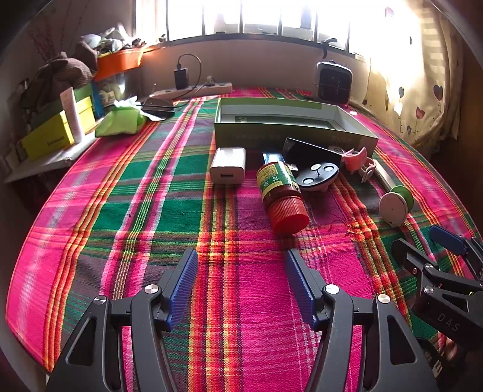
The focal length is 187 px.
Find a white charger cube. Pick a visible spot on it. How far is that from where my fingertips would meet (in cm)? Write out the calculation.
Where the fingertips would meet: pixel (240, 253), depth ~ 13.1 cm
White charger cube: pixel (228, 165), depth ~ 16.8 cm
Forward = object depth - fingertip depth = 16.8 - 13.1 = 3.7 cm
Right of the fingertips ~ -1.1 cm
Down from the fingertips ~ -7.1 cm
Total distance = sqrt(forward**2 + right**2 + down**2) = sqrt(3.7**2 + (-1.1)**2 + (-7.1)**2) = 8.1 cm
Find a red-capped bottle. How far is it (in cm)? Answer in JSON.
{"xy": [280, 196], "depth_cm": 13.1}
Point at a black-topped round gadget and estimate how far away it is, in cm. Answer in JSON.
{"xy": [317, 175], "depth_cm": 16.6}
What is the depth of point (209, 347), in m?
0.082
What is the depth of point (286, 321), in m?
0.094
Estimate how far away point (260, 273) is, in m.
0.118
